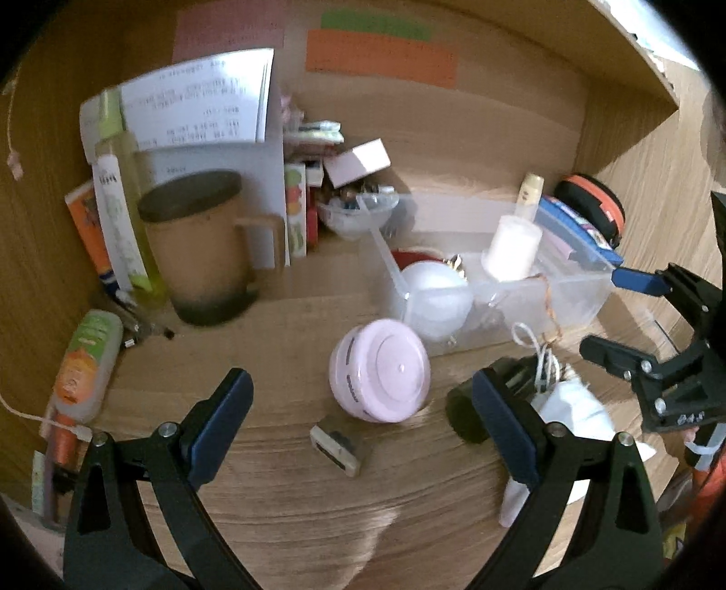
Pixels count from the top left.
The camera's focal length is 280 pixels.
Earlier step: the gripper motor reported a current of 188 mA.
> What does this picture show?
Black gripper fingers reach over a cluttered wooden desk with a lidded mug, bottles, papers, a round pink container and a clear plastic bin.
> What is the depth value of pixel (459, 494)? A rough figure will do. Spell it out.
One hundred twenty-nine millimetres
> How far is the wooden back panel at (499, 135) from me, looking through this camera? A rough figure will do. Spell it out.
Three hundred sixty-three millimetres
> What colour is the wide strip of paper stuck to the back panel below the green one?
Orange
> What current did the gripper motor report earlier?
188 mA
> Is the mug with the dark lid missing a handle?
No, the mug with the dark lid has a handle on its right side.
